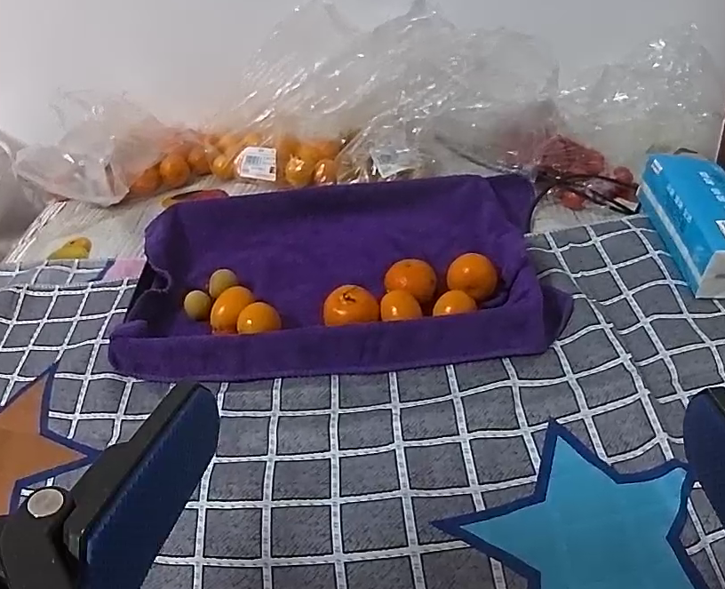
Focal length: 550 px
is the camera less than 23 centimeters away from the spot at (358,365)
No.
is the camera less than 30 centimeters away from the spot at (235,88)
No.
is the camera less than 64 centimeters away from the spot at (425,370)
Yes.
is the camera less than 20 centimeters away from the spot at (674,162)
No.
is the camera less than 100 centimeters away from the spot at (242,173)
Yes.
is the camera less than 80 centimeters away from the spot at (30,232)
Yes.
